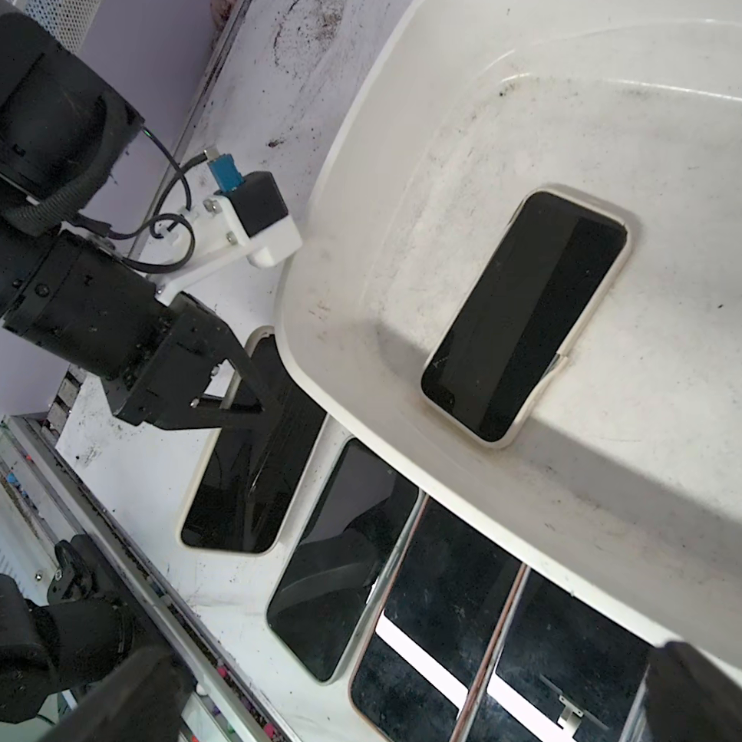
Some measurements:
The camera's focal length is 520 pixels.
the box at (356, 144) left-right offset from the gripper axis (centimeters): left: 4
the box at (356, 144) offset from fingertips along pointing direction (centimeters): 31
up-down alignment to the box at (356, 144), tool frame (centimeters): up: 7
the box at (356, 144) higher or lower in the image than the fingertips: higher
